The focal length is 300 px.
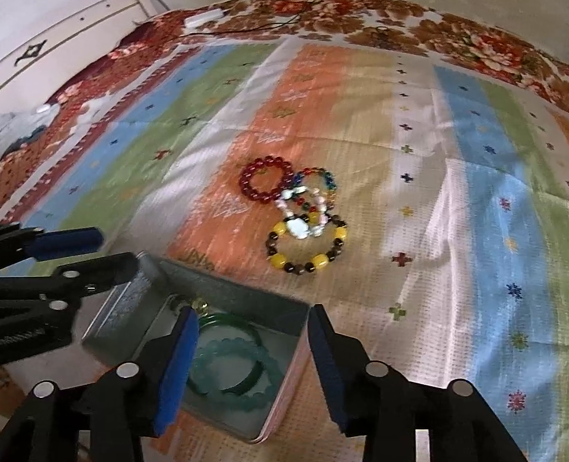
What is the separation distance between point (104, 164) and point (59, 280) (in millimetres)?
376

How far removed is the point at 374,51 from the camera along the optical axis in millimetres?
600

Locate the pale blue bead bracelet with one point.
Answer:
(232,374)

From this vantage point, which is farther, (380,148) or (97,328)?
(380,148)

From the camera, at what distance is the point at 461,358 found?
20.1 centimetres

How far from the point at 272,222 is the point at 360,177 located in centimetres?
11.9

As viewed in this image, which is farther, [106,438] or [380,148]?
[380,148]

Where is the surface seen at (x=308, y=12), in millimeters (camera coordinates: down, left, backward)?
(-708, -95, -767)

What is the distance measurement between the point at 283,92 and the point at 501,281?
1.447ft

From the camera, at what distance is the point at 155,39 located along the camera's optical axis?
0.807m

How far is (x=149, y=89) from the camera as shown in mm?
562

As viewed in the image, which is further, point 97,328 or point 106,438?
point 97,328

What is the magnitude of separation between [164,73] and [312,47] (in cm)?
36.8

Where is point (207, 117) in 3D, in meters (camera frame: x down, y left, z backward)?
(-0.186, 0.122, -0.447)

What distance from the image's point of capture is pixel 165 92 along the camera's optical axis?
53.9 centimetres

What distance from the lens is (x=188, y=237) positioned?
0.985ft

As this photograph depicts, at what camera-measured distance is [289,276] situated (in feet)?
0.872

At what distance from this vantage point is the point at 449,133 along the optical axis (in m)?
0.386

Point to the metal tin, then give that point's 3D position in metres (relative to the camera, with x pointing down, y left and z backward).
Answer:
(143, 295), at (0.052, 0.115, -0.219)
